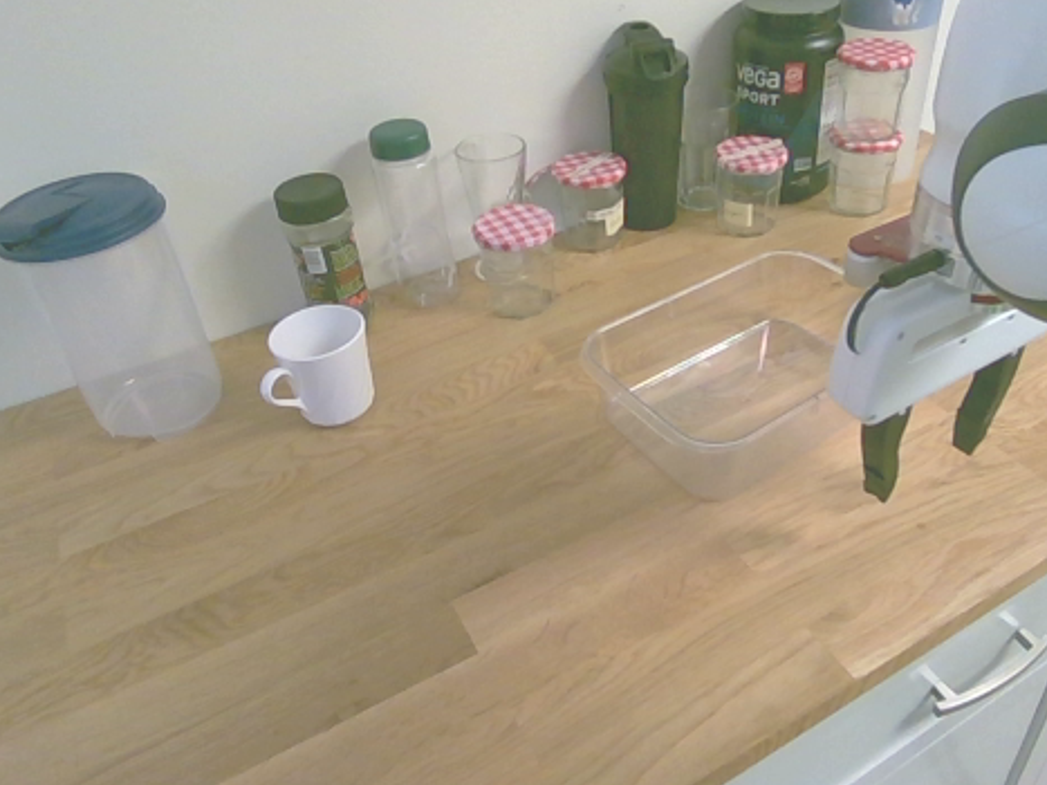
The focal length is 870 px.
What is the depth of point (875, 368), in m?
0.495
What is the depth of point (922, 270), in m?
0.491
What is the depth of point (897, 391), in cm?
51.7
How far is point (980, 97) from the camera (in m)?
0.440
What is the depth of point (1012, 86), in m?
0.428
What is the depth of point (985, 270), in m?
0.380
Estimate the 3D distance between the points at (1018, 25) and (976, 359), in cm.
21.2
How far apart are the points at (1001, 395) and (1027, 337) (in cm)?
5.5
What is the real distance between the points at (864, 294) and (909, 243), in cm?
6.6
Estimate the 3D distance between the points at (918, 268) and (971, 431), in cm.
19.7
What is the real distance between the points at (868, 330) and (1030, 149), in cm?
16.3
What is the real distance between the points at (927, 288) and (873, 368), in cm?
5.7
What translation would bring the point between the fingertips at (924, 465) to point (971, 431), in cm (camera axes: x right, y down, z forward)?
3.6, -2.4, 0.5
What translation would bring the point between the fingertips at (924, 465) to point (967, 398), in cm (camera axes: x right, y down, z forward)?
3.0, -4.8, -0.2
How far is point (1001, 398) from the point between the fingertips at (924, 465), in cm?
7.0
